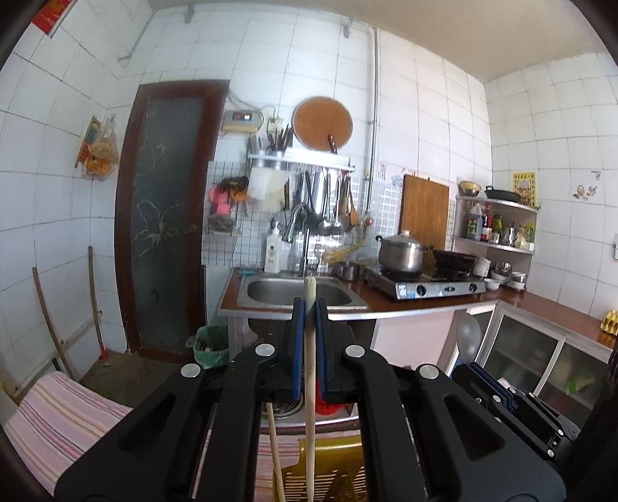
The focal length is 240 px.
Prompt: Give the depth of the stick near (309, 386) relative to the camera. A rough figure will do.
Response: 0.1 m

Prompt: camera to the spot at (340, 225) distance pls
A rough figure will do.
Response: 1.3 m

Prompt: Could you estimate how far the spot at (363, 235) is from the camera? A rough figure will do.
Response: 1.4 m

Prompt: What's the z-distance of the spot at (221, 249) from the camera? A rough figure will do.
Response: 1.3 m

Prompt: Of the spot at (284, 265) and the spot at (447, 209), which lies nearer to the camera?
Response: The spot at (284, 265)

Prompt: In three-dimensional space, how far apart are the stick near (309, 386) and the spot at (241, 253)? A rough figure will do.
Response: 1.3 m

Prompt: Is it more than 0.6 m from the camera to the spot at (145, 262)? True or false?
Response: True

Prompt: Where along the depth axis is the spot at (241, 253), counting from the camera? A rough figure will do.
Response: 1.3 m

